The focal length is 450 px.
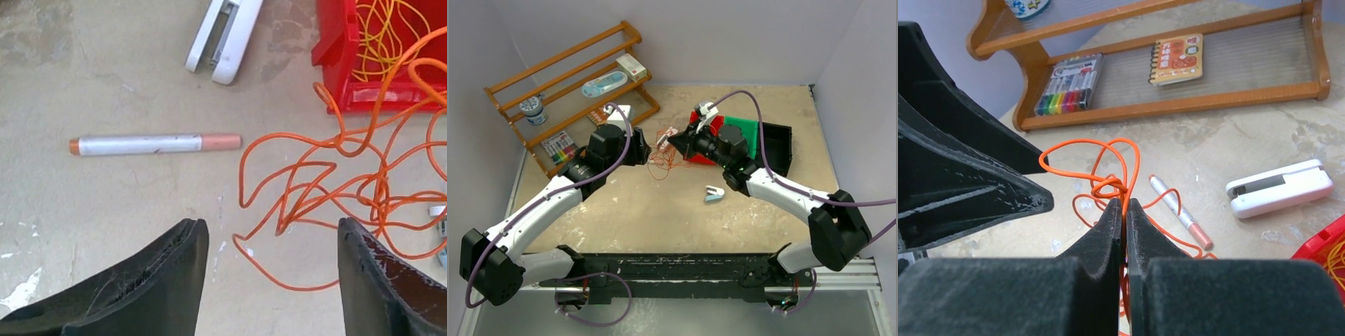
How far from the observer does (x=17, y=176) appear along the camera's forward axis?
1.095 feet

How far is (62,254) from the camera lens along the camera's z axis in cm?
33.0

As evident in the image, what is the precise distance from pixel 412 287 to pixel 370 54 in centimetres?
34.9

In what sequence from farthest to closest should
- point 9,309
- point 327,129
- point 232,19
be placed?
point 327,129 → point 232,19 → point 9,309

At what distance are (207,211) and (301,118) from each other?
0.111m

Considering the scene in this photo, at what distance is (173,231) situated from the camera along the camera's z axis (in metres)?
0.130

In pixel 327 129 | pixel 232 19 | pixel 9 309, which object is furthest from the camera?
pixel 327 129

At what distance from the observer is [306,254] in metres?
0.357

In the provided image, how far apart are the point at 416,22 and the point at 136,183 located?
0.291 m

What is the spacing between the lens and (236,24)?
0.348 meters

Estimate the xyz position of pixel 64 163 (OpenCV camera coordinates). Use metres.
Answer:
(-0.111, -0.004, 0.340)

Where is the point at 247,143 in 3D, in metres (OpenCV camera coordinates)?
(0.021, -0.020, 0.364)

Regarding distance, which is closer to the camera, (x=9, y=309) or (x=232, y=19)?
(x=9, y=309)

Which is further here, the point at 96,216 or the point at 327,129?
the point at 327,129

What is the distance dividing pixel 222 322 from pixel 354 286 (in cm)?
24.8

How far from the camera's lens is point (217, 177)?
356 millimetres

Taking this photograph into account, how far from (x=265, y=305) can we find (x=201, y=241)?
0.225m

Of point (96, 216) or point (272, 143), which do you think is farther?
point (272, 143)

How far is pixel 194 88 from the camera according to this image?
14.37 inches

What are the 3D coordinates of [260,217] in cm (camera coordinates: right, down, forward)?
(3.1, 3.9, 35.6)

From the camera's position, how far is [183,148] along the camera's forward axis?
1.142ft

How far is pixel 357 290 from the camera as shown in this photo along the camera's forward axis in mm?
103

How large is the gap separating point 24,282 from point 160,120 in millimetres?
143
